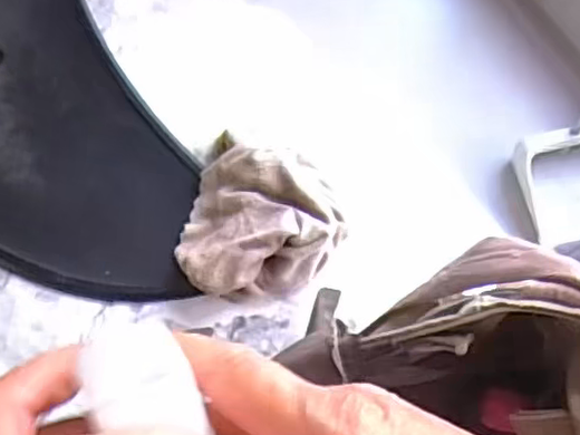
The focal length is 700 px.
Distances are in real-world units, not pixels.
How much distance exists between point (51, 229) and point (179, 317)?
146mm

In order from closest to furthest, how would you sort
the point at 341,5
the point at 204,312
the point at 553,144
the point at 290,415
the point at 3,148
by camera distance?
the point at 290,415, the point at 204,312, the point at 3,148, the point at 553,144, the point at 341,5

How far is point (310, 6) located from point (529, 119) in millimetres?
537

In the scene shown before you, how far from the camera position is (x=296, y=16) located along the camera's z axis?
1.54m

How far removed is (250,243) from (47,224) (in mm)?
197

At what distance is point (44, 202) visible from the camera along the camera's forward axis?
645 mm

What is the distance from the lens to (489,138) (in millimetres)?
1587

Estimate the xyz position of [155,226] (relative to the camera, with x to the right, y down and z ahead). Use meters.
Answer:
(-0.120, 0.008, 0.624)

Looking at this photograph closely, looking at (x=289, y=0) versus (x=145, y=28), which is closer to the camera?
(x=145, y=28)

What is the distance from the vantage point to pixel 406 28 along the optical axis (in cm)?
154.8

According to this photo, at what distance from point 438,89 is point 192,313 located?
1124 mm

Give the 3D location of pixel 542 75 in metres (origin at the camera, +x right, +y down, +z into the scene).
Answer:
(0.543, -0.306, 1.537)

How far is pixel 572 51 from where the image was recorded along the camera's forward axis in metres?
1.54

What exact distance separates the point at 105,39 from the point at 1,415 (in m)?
0.59

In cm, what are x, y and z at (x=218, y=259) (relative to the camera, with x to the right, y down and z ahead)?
(-6.1, 3.5, 59.1)

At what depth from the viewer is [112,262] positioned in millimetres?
616

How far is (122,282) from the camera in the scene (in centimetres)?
61.4

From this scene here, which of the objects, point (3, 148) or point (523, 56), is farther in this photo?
point (523, 56)

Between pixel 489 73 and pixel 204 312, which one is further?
pixel 489 73

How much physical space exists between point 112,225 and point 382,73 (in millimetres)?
1070

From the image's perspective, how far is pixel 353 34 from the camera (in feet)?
5.06

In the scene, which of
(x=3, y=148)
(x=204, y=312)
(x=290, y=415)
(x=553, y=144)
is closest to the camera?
(x=290, y=415)

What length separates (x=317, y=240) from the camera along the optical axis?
57.8cm
